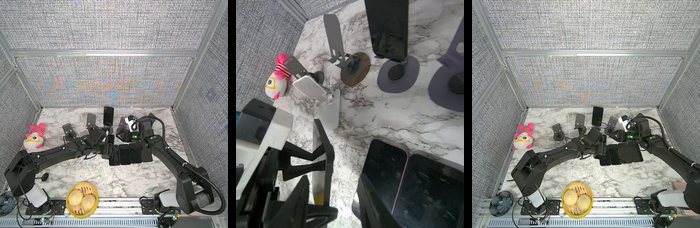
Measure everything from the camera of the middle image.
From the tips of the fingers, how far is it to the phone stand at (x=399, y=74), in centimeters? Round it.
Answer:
25 centimeters
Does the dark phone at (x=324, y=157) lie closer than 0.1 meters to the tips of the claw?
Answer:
Yes
